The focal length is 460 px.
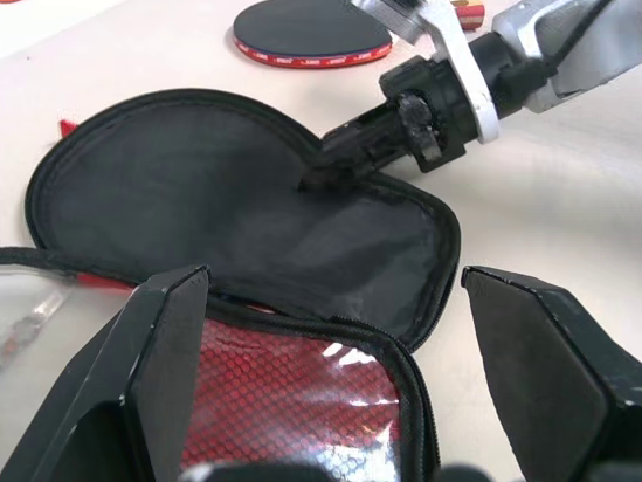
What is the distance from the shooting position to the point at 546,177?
0.311 metres

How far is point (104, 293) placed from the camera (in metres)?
0.239

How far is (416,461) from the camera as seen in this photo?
176 millimetres

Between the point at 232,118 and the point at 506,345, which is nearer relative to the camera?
the point at 506,345

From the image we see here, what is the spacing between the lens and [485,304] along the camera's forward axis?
9.9cm

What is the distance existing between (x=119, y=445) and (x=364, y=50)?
415 mm

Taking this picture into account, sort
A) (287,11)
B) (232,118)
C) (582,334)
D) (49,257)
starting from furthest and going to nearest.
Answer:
(287,11) > (232,118) > (49,257) > (582,334)

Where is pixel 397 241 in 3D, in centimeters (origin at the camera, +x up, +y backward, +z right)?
(0.0, -26.8, 4.3)

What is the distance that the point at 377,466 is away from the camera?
0.176 meters

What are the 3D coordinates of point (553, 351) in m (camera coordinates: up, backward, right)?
(-0.017, -0.072, 0.036)

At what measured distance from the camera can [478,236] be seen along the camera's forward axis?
0.273 m

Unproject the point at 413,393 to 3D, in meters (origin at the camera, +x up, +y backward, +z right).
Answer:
(-0.064, -0.193, 0.038)

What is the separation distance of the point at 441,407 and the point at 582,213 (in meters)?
0.164

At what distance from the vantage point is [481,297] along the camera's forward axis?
0.101 m

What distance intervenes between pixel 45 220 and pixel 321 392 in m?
0.201

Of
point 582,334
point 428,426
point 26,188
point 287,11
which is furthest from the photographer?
point 287,11

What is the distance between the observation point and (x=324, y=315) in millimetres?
224

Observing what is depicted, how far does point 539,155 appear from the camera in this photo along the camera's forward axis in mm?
327

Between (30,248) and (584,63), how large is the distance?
0.303 m

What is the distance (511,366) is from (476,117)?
18.1cm

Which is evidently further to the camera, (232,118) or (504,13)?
(232,118)

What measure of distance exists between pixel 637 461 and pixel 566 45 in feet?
0.751

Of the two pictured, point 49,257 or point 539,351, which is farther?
point 49,257
